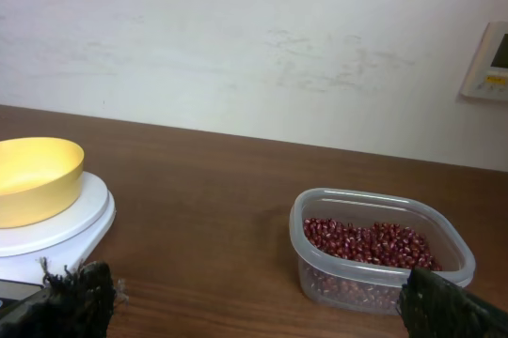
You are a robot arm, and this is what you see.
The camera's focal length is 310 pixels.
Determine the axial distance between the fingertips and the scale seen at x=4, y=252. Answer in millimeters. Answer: Roughly 139 millimeters ahead of the tips.
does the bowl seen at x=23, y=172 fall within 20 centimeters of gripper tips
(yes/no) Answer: No
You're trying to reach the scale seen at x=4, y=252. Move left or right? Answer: Going by the photo, left.
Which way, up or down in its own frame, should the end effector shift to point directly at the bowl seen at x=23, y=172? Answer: You'd move down.
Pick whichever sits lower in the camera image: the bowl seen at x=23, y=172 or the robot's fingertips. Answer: In the camera image, the robot's fingertips appear lower than the bowl seen at x=23, y=172.
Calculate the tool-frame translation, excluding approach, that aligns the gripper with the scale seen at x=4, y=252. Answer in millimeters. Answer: Move 229 millimeters left and 107 millimeters down.
